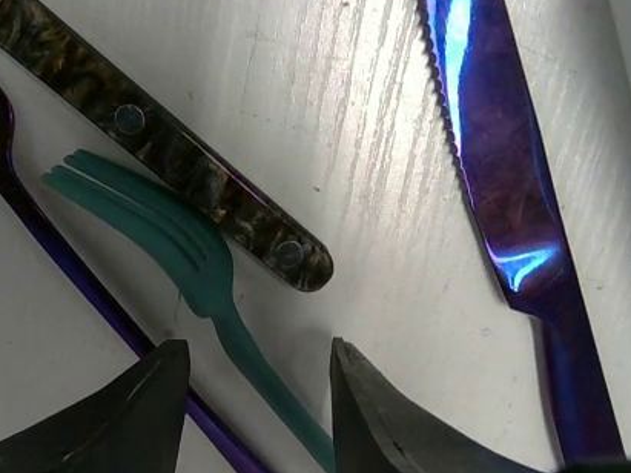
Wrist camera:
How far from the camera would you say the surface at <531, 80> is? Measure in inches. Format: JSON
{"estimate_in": 5.6}
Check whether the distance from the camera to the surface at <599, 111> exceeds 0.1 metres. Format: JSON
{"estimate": true}
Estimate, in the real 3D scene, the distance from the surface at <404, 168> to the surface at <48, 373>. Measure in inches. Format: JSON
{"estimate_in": 4.1}
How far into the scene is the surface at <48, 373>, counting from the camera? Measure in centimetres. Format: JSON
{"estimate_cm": 15.1}
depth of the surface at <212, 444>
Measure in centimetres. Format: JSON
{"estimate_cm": 16.1}
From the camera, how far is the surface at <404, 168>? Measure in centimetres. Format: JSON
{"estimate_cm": 14.6}
